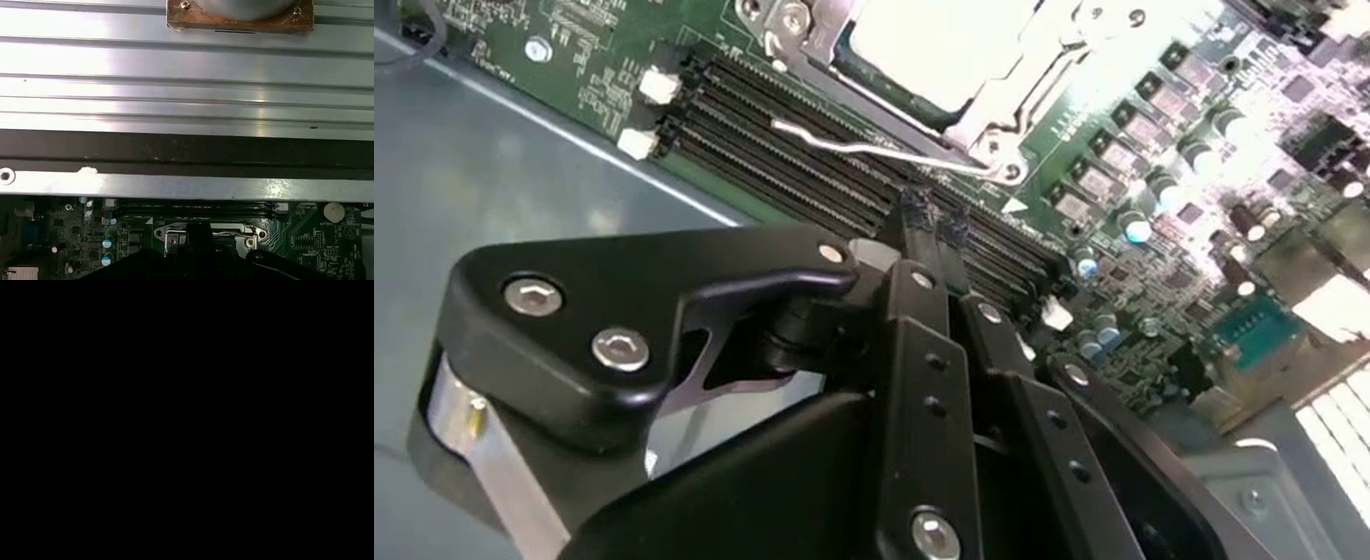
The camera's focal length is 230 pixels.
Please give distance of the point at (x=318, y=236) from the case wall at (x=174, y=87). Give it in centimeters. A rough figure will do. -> ~20 centimeters
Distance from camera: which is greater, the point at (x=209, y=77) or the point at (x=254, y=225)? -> the point at (x=209, y=77)
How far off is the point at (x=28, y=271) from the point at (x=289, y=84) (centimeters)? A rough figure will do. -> ~30 centimeters
